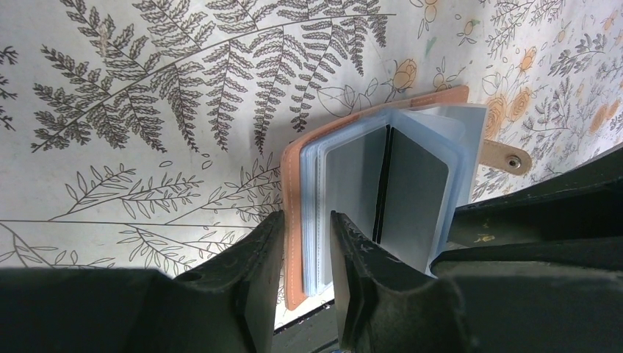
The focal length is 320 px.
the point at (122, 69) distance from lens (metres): 0.108
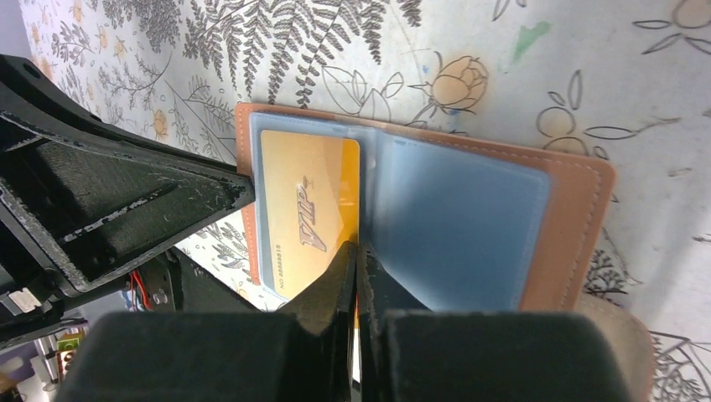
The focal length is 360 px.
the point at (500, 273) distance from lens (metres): 0.116
